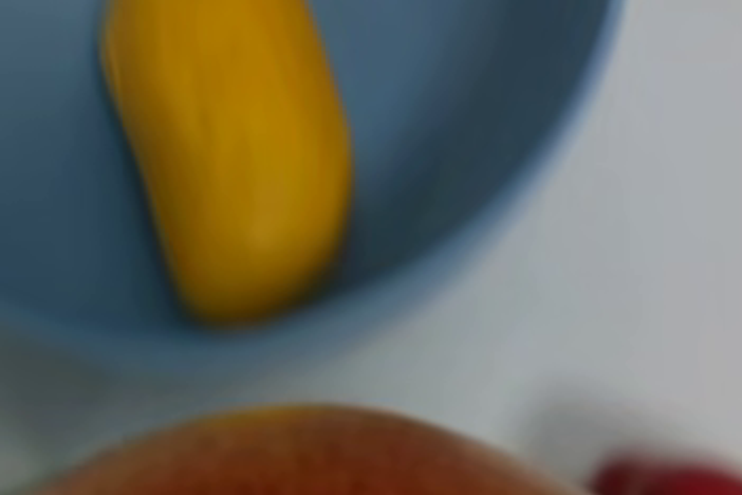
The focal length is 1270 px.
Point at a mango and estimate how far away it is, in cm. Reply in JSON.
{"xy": [218, 68], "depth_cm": 32.2}
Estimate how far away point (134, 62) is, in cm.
33.4
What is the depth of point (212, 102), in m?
0.32
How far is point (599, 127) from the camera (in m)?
0.37
